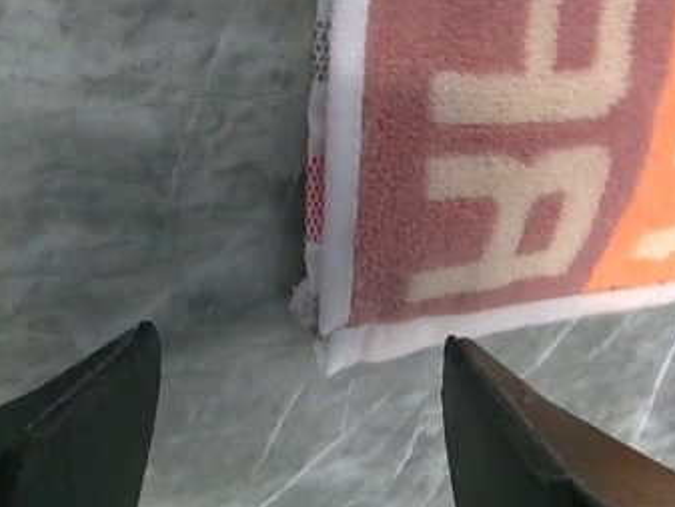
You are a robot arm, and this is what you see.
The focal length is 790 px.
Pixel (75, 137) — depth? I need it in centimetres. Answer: It's about 13.1 centimetres away.
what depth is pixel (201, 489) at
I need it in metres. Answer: That's 0.190 metres.
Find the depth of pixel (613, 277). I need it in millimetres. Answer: About 185 millimetres from the camera.
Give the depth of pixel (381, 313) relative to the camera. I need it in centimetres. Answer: 16.4 centimetres, roughly.
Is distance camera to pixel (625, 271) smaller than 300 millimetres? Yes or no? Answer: yes
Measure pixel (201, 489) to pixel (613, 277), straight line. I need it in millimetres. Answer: Looks like 111 millimetres.
